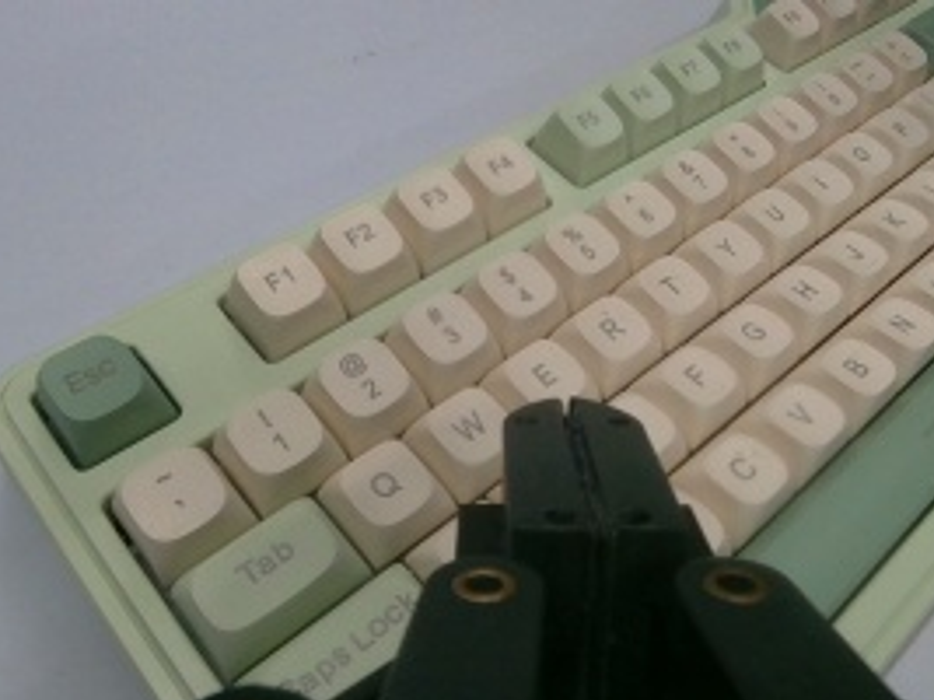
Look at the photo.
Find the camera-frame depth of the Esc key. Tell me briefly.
12.9 cm from the camera.

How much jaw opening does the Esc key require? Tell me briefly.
1.9 cm or so.

